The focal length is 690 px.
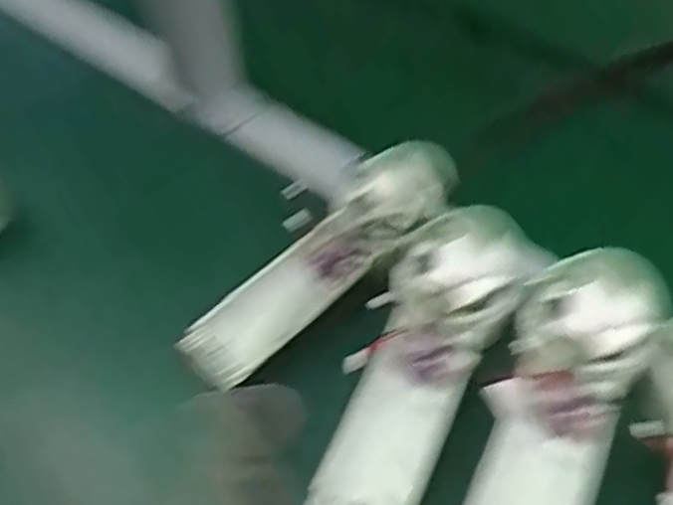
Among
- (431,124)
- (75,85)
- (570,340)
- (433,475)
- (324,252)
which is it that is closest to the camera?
(433,475)

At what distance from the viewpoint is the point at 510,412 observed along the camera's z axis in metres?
0.33

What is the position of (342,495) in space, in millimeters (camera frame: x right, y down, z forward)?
(3, 110, 311)

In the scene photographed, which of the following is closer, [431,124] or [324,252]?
[324,252]

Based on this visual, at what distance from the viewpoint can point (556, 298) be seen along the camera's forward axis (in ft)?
1.17

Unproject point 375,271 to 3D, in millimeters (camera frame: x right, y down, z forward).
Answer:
(22, 11, 388)

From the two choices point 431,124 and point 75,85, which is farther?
point 431,124

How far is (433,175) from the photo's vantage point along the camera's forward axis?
0.40 metres

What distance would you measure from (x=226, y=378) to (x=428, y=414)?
10.5cm

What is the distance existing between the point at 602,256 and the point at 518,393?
86mm

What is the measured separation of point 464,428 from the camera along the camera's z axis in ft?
1.07

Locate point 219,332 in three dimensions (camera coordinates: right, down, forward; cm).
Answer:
(-6.2, 4.3, 36.4)

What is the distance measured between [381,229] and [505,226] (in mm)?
70

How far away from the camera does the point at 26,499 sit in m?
0.64

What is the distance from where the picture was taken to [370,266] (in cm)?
38.6

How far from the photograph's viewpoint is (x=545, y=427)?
1.075 ft

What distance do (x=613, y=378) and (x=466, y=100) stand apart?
28.55 inches

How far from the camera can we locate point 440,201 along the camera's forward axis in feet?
1.31

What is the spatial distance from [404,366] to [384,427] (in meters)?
0.03

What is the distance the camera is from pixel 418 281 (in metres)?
0.38

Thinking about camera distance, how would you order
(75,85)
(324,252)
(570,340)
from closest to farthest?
(570,340) → (324,252) → (75,85)

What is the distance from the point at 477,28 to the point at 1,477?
0.77 meters

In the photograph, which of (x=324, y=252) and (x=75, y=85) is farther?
(x=75, y=85)
